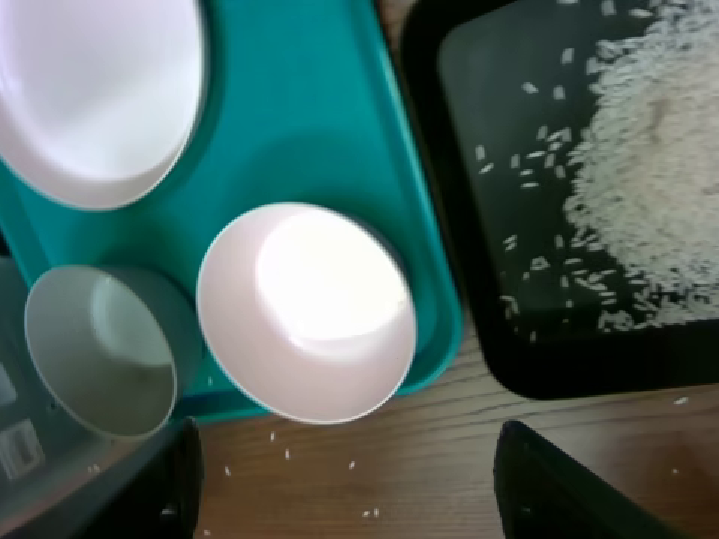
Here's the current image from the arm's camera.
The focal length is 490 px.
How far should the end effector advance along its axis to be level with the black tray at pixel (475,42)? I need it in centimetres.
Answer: Ignoring sideways offset, the black tray at pixel (475,42) is ahead of the fingertips along the gripper's axis by 17.5 cm.
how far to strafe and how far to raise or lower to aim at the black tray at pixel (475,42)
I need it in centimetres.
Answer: The horizontal and vertical correction to target the black tray at pixel (475,42) is 5.9 cm to the right and 7.3 cm up.
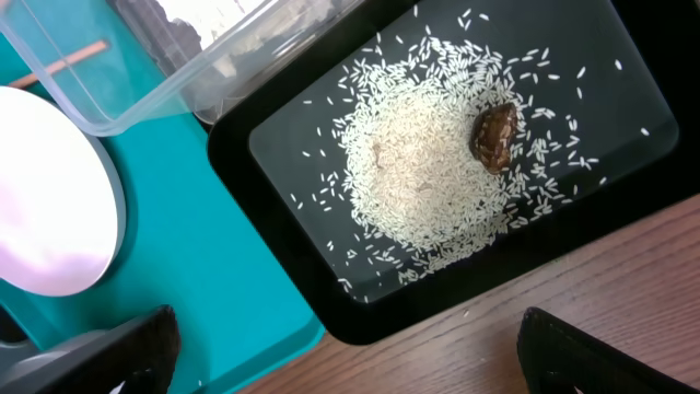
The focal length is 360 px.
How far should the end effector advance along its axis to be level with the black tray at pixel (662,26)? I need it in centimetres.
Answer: Ignoring sideways offset, the black tray at pixel (662,26) is ahead of the fingertips along the gripper's axis by 14.3 cm.
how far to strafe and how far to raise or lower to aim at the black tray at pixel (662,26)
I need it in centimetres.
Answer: The horizontal and vertical correction to target the black tray at pixel (662,26) is 17.2 cm to the right and 7.5 cm up.
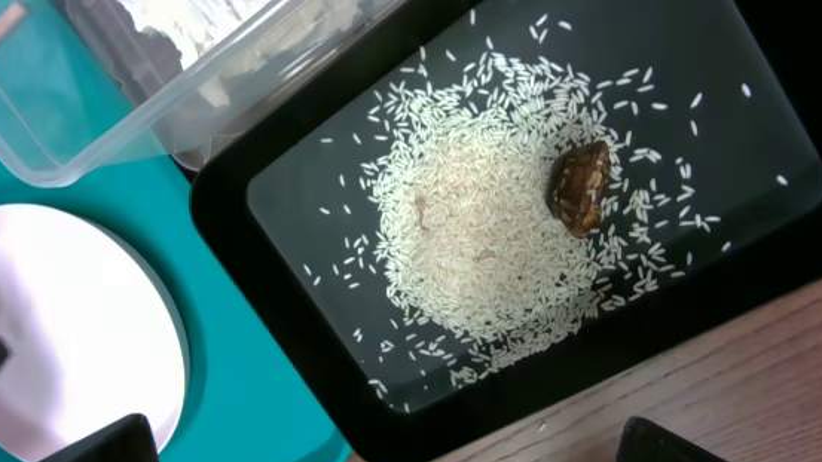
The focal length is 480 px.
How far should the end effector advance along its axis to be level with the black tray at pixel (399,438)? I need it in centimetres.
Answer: Ignoring sideways offset, the black tray at pixel (399,438) is ahead of the fingertips along the gripper's axis by 13.8 cm.
